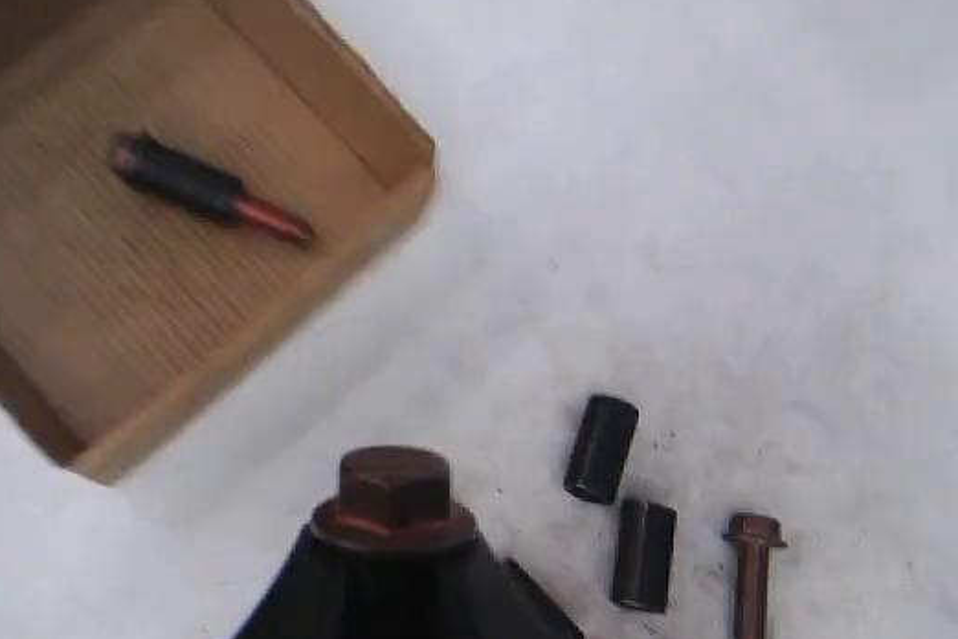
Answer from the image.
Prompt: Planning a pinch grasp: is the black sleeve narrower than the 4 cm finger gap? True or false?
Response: true

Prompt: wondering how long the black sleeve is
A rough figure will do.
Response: ~4 cm

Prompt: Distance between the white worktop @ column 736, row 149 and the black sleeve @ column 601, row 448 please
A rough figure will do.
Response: ~14 cm

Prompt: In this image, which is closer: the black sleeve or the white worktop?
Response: the black sleeve

